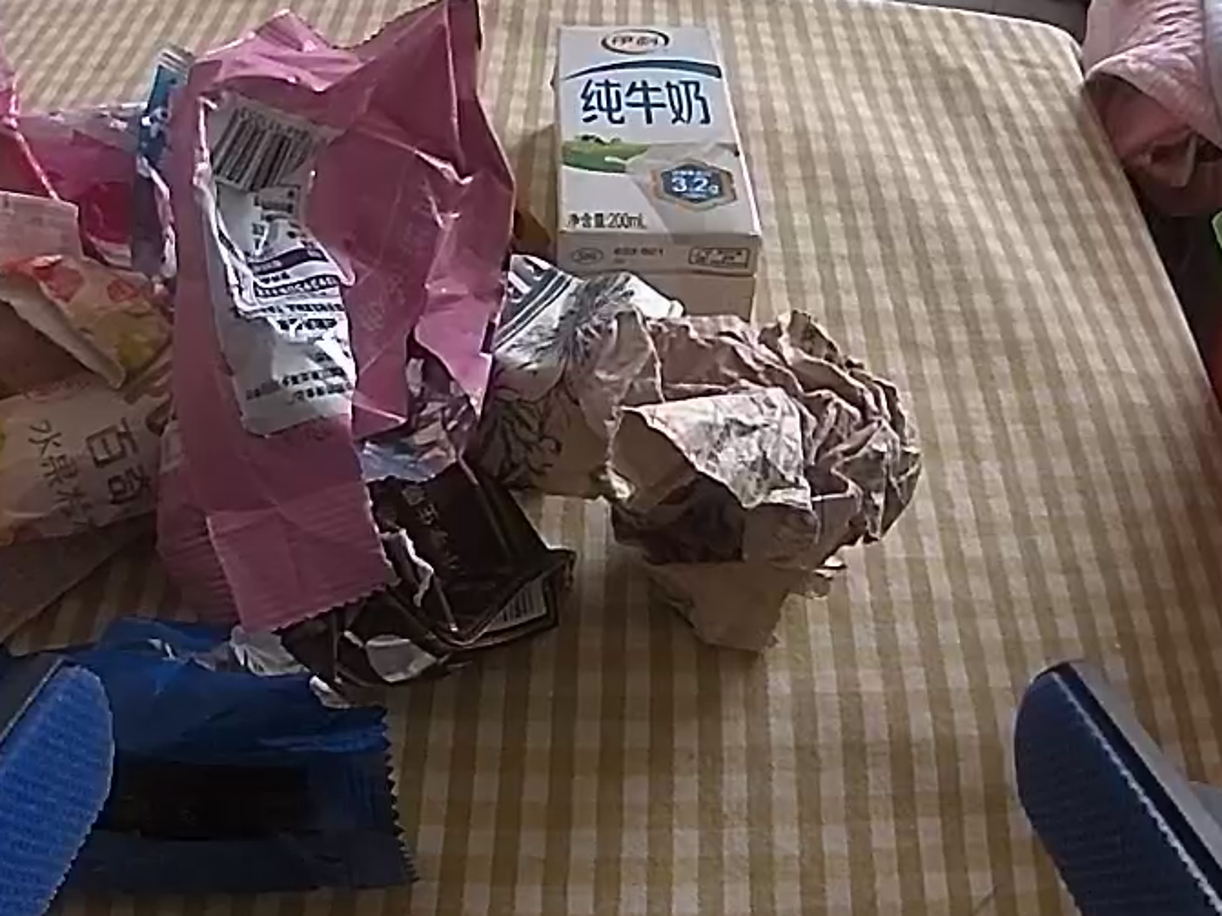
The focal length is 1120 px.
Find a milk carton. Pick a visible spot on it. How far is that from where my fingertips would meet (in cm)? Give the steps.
Where the fingertips would meet: pixel (569, 674), depth ≈ 12.9 cm
Milk carton: pixel (656, 162), depth ≈ 29.6 cm
Forward = object depth - fingertip depth = 29.6 - 12.9 = 16.7 cm
Right of the fingertips ≈ 2.5 cm
Down from the fingertips ≈ -9.0 cm
Total distance = sqrt(forward^2 + right^2 + down^2) = sqrt(16.7^2 + 2.5^2 + (-9.0)^2) = 19.1 cm
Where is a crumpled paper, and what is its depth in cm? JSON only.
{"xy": [762, 472], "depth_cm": 19.0}
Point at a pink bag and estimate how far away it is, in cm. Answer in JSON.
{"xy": [339, 301], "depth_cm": 22.1}
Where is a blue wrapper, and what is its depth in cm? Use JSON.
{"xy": [243, 783], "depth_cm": 17.2}
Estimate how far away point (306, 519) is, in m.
0.206
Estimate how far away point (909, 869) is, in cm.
20.3
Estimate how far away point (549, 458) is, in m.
0.247
